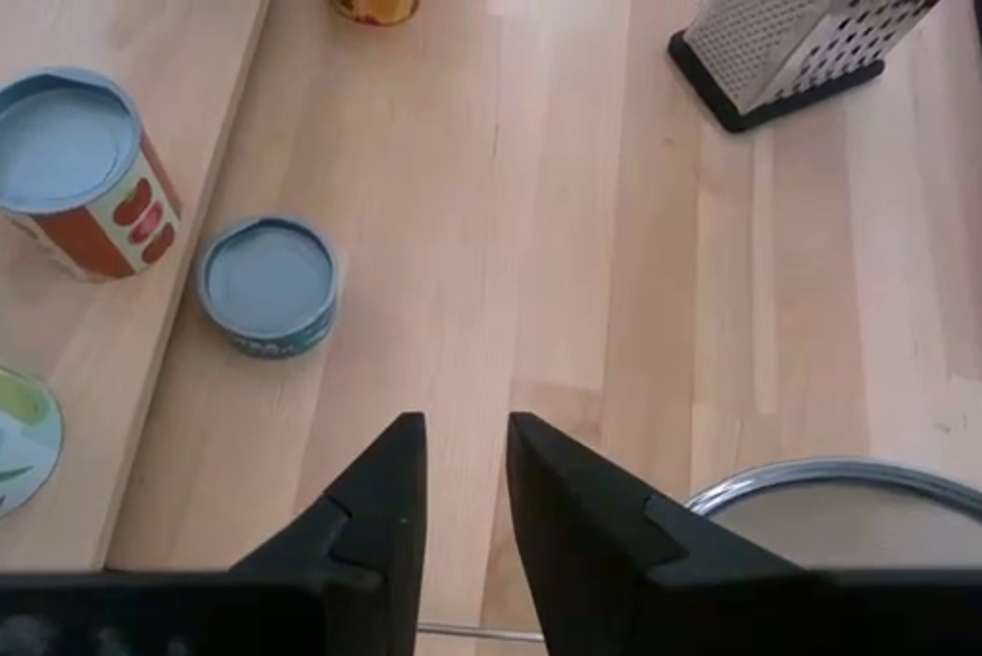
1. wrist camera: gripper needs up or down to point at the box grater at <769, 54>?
up
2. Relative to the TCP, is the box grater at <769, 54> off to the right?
yes
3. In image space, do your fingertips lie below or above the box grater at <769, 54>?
below
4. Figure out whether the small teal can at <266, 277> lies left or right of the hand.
left
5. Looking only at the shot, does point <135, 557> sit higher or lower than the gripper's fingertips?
lower
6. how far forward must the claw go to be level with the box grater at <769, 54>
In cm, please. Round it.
about 28 cm
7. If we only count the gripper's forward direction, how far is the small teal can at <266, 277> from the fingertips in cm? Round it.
about 19 cm
